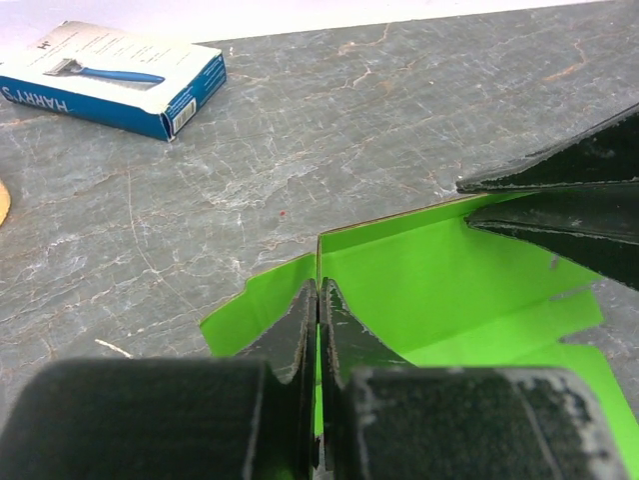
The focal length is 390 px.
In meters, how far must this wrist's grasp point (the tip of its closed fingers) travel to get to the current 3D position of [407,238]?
0.046

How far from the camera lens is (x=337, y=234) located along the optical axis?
0.159m

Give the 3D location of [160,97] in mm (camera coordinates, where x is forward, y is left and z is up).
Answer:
(348, 148, 128)

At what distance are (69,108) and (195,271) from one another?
22.5 cm

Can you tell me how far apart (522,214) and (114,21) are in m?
0.510

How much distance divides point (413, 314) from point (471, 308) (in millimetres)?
34

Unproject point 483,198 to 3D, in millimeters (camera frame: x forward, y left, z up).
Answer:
(161, -65, 17)

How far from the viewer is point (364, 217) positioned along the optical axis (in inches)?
12.36

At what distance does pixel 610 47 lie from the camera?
1.597ft

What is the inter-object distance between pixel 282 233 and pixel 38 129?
0.889ft

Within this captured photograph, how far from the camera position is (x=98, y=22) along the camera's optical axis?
17.71 inches

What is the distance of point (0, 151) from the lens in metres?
0.353

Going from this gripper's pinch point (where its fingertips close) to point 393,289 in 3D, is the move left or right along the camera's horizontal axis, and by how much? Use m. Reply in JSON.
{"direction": "right", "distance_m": 0.033}

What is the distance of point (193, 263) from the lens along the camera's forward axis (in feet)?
0.937

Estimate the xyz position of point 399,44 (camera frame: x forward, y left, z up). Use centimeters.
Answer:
(47.9, -9.1, 24.1)

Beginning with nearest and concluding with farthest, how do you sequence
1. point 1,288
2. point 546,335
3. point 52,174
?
point 546,335, point 1,288, point 52,174

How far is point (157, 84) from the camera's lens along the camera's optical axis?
0.360 metres

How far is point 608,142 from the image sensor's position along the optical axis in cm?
10.6

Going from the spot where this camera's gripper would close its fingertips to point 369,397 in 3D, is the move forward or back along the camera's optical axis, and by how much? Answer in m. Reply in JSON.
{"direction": "back", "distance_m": 0.117}

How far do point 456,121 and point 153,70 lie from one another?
300 mm

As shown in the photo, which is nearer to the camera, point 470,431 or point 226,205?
point 470,431

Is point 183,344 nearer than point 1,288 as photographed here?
Yes

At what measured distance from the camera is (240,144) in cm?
36.4

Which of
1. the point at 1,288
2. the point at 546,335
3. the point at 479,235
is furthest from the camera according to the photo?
the point at 1,288

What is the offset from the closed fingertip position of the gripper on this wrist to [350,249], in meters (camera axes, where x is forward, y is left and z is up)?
(0.014, -0.013, 0.016)

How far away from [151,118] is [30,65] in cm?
15.0
